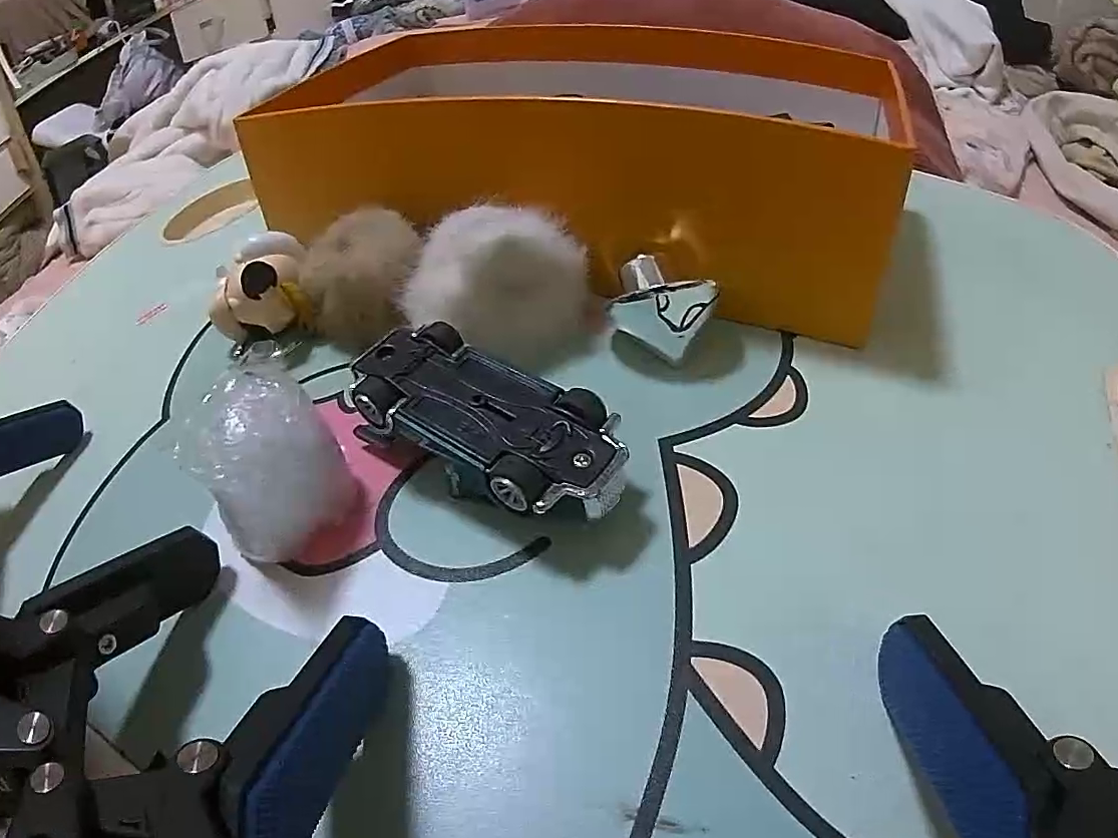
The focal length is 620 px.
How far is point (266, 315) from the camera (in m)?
0.172
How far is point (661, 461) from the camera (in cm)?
15.1
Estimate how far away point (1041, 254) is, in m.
0.230
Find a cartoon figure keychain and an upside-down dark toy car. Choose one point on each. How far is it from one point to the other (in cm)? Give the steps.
Cartoon figure keychain: pixel (258, 288), depth ~ 16.3 cm
Upside-down dark toy car: pixel (488, 418), depth ~ 12.8 cm
Gap across the image ~ 9.7 cm
Depth gap = 16.3 - 12.8 = 3.5 cm
Straight-line distance = sqrt(gap across the image**2 + depth gap**2) = sqrt(9.7**2 + 3.5**2) = 10.3 cm
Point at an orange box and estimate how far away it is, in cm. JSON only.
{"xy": [594, 182], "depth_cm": 16.2}
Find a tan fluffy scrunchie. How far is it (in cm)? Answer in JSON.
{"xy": [358, 268], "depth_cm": 16.4}
